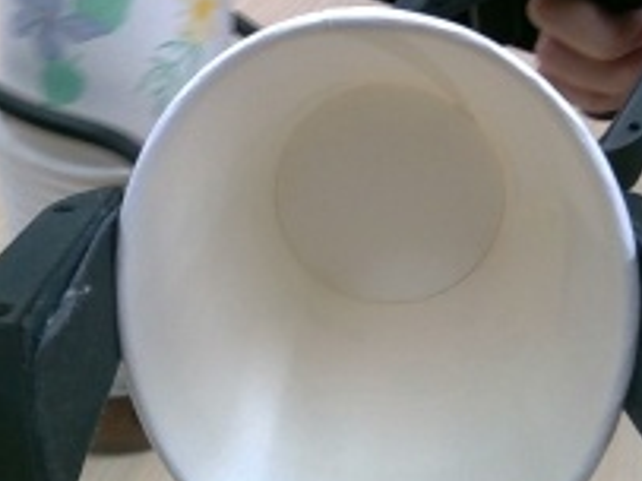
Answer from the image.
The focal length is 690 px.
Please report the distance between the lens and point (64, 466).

7.5 cm

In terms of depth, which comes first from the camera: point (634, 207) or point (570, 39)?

Point (634, 207)

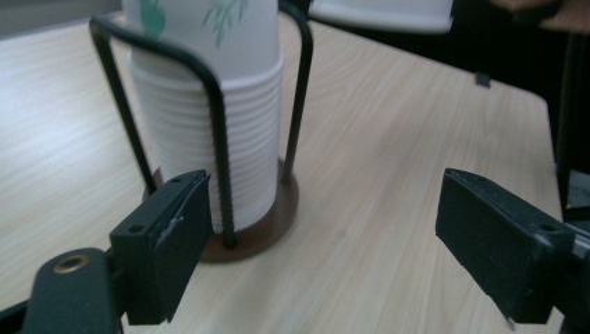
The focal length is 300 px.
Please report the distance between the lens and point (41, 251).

17.7 cm

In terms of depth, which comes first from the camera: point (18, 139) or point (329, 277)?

Point (329, 277)

